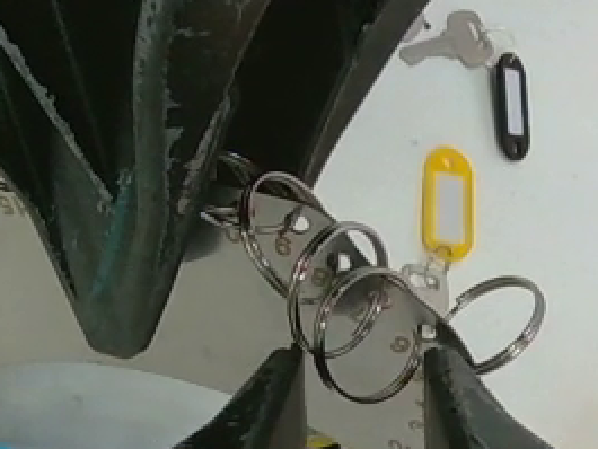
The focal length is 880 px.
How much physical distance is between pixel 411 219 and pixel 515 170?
6.9 centimetres

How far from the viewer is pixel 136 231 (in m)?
0.127

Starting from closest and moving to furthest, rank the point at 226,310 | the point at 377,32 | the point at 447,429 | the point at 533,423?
the point at 447,429 → the point at 377,32 → the point at 226,310 → the point at 533,423

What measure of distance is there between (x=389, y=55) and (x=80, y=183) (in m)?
0.052

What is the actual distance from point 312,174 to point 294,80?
0.018 meters

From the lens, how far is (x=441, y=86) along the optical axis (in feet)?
1.222

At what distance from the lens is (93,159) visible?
127mm

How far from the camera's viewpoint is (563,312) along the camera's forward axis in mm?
390

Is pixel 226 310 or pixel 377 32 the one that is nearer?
pixel 377 32

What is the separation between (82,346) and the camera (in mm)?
188

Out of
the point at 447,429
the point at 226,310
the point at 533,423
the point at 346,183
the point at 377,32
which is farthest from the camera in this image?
the point at 533,423

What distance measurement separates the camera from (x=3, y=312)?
0.187 m

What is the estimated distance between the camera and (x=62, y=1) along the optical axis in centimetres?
11.9

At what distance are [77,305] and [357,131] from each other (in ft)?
0.677

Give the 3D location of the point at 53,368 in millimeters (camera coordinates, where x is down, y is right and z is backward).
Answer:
(42, -71, -260)

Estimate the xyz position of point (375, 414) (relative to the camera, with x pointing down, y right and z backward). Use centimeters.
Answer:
(3.5, 1.4, -16.1)

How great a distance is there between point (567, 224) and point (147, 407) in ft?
0.728

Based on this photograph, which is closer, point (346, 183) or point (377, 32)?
point (377, 32)

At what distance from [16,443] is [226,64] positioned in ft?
0.584

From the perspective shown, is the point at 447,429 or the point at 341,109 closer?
the point at 447,429

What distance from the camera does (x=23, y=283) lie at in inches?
7.03

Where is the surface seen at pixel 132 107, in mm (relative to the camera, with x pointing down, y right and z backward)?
(-15, -21, -117)

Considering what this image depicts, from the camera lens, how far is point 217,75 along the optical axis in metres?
0.109
